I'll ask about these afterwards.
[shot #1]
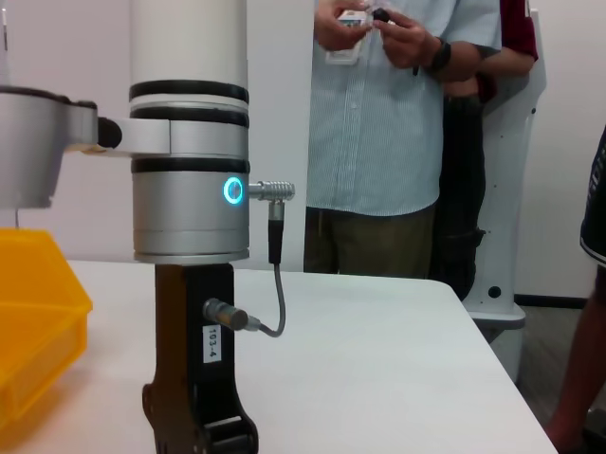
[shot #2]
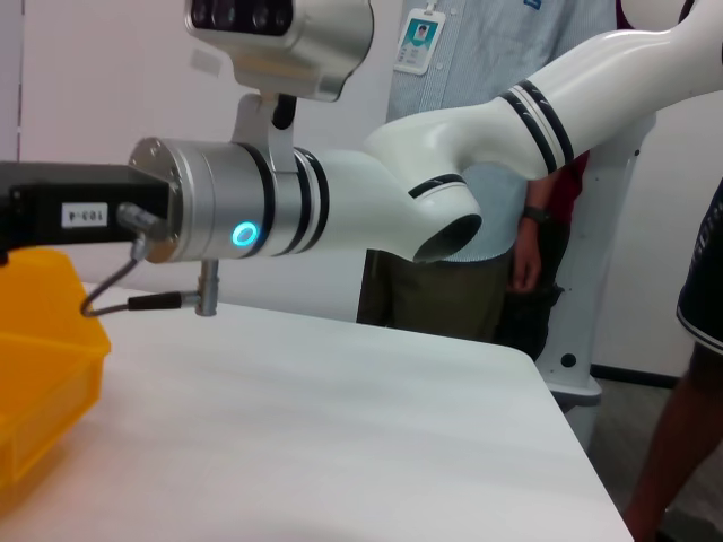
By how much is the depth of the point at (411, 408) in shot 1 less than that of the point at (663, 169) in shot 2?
237.2cm
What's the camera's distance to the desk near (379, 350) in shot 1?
55.8cm
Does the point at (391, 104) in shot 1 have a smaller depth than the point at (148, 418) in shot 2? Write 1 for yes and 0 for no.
0
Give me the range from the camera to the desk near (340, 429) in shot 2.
52.9cm
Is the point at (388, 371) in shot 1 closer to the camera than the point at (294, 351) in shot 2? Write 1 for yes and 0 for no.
1
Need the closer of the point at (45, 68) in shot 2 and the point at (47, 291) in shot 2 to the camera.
the point at (47, 291) in shot 2
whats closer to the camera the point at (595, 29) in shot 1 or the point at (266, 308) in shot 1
the point at (266, 308) in shot 1
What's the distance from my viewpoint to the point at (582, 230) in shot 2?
192.9cm
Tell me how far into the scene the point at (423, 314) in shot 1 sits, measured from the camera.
65.7cm
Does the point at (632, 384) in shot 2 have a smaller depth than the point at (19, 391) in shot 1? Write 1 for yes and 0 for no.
0
